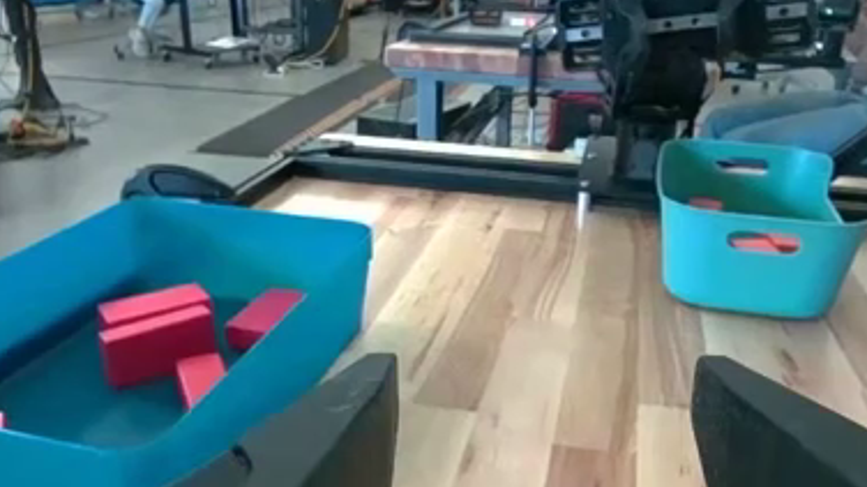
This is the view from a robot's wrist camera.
**Question:** Left of the end effector or right of it, where's the red oblong block seen at [141, 305]?
**Answer:** Left.

**Question:** Depth to the red oblong block seen at [141, 305], please. Measure in m.
**Answer:** ~0.444 meters.

